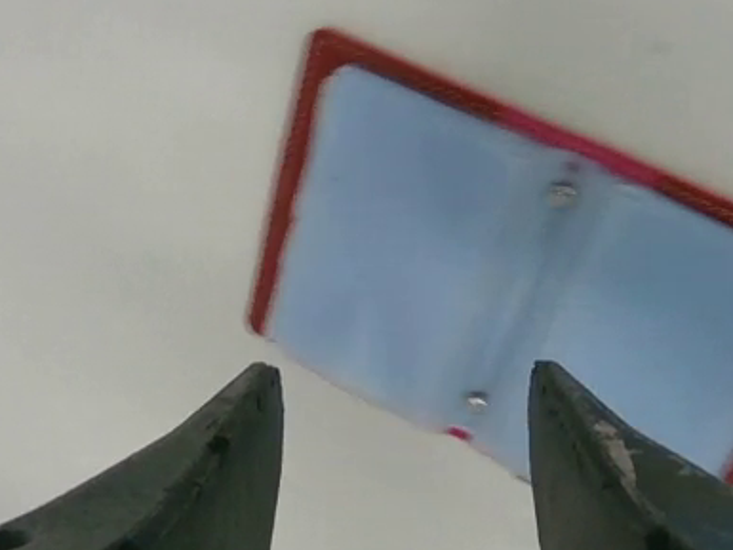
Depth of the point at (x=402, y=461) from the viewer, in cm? Around 27.4 centimeters.
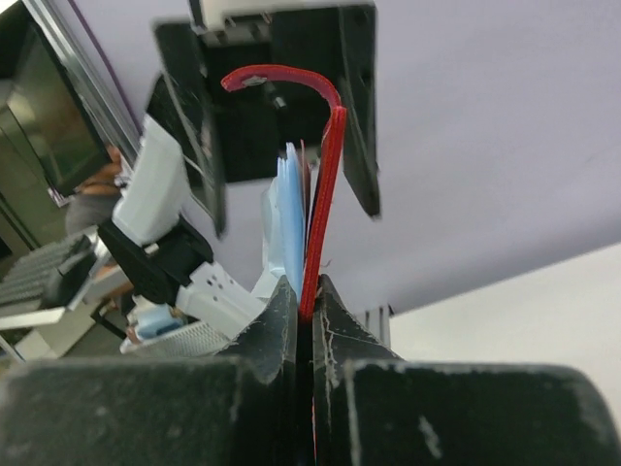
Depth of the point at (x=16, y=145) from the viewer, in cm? Around 427.6 centimeters.
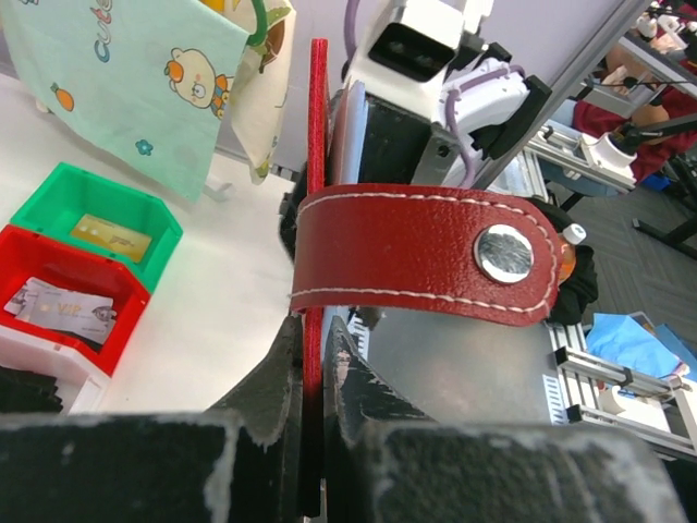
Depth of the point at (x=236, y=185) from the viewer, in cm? Around 82.2 centimeters.
